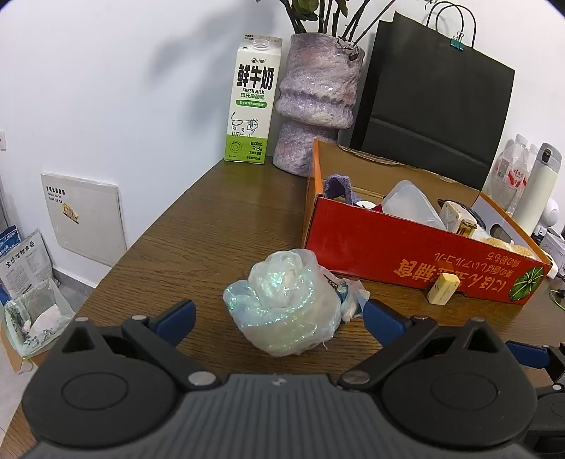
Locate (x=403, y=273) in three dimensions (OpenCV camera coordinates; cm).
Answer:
(11.4, 3.4, 22.6)

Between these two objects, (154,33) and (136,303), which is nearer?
(136,303)

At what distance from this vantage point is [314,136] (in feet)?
1.323

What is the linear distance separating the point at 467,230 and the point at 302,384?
28.8 cm

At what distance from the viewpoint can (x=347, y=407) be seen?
4.8cm

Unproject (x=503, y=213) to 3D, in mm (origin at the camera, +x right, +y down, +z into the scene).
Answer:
(365, -38, 318)

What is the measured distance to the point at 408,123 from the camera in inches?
14.49

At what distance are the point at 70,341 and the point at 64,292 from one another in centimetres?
133.9

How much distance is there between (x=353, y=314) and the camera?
7.53 inches

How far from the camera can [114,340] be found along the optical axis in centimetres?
7.9

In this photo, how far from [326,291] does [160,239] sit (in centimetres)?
17.7

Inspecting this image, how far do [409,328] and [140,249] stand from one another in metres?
0.226

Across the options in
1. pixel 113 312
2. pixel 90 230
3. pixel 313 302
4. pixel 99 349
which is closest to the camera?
pixel 99 349

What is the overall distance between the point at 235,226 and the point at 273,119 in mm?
258

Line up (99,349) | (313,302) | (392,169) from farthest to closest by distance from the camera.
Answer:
(392,169)
(313,302)
(99,349)

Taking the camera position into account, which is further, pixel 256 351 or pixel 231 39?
pixel 231 39

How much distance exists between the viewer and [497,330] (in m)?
0.198

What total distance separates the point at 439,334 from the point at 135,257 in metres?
0.234

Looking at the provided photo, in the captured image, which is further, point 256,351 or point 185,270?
point 185,270

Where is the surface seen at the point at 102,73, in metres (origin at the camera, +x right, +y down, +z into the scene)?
(-0.461, -0.422, 0.469)

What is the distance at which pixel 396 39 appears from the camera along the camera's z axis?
11.86 inches

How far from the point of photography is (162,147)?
568mm

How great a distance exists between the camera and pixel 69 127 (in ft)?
1.821
